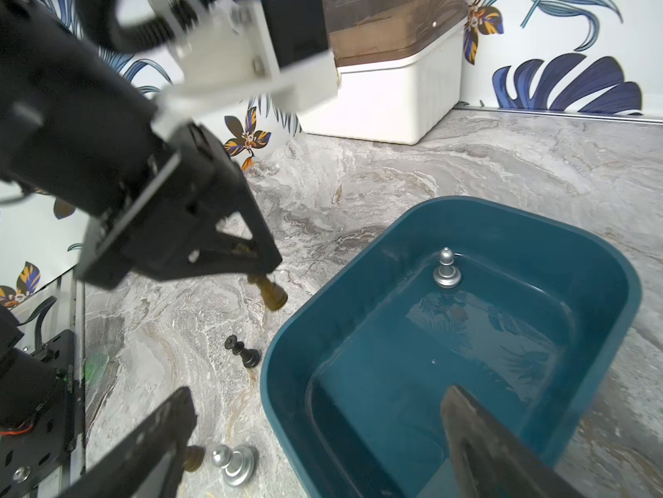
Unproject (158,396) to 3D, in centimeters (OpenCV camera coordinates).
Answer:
(-18.0, 14.3, 28.5)

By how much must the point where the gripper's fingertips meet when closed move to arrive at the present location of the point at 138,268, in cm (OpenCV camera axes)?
(-7.7, -4.1, 1.7)

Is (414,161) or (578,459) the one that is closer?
(578,459)

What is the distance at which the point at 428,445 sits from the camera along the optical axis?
7.94 inches

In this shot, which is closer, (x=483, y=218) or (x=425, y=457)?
(x=425, y=457)

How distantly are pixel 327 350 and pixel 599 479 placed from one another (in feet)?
0.62

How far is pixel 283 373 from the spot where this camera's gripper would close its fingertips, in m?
0.14

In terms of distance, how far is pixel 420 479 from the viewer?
191 millimetres

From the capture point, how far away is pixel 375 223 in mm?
381

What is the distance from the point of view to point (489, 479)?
0.08m

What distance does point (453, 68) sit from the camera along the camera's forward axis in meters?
0.49

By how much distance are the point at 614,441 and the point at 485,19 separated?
0.56 meters

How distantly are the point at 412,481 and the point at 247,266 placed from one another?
17.3 centimetres

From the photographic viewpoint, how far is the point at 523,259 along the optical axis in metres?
0.26

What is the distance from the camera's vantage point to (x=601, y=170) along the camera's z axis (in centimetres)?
34.1

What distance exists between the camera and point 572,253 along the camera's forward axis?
219 millimetres

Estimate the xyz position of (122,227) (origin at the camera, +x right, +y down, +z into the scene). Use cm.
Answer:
(-8.3, -0.8, 10.6)

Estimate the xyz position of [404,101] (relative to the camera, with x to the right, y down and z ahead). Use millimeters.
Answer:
(115, -221, 446)

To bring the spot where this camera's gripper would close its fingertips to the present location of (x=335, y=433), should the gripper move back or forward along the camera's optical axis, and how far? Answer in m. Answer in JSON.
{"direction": "forward", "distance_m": 0.124}

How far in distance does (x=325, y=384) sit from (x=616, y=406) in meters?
0.20

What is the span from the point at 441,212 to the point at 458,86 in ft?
1.22

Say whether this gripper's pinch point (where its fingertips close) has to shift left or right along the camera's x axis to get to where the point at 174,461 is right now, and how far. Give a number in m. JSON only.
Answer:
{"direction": "left", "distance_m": 0.043}

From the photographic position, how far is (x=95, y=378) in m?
0.32

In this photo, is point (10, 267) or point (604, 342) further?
point (10, 267)

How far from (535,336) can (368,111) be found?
1.351ft

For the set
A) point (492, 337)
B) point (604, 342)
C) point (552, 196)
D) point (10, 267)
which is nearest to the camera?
point (604, 342)

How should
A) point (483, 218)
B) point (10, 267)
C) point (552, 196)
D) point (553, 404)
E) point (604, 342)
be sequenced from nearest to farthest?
point (604, 342) < point (553, 404) < point (483, 218) < point (552, 196) < point (10, 267)
